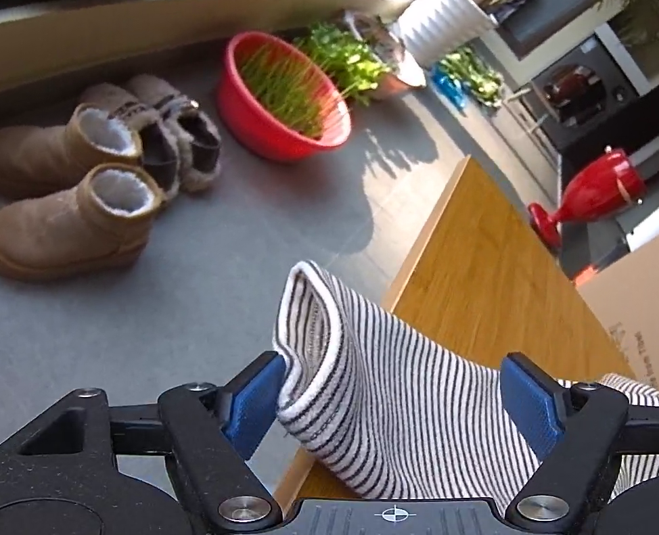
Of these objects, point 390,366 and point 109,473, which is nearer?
point 109,473

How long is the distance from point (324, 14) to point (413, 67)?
42.3cm

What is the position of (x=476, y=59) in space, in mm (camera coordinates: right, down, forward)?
(950, -1379, 3067)

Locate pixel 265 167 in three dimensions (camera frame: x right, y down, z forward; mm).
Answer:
(-136, -208, 1051)

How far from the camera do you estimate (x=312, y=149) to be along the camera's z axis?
1.02m

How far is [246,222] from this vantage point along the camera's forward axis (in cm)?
93.5

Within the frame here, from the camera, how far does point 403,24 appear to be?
182.6cm

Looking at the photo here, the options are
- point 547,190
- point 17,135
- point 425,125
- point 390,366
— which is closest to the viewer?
point 390,366

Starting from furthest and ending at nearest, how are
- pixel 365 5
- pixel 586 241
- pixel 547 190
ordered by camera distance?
pixel 547 190, pixel 586 241, pixel 365 5

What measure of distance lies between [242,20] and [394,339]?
1.07 metres

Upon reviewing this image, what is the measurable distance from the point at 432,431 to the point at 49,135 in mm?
650

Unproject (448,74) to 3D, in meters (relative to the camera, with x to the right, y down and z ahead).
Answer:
(0.589, -0.974, 2.394)

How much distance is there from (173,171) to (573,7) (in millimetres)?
3608

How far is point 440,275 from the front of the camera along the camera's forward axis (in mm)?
275

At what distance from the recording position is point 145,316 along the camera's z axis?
697mm

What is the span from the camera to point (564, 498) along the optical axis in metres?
0.06

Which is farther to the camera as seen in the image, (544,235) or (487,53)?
(487,53)

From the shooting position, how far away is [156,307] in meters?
0.72

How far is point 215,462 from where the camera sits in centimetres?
7.6

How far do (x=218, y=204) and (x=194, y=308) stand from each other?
22.4 centimetres

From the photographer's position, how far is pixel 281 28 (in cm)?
123.7

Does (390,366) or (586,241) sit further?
(586,241)

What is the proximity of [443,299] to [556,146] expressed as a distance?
3747mm
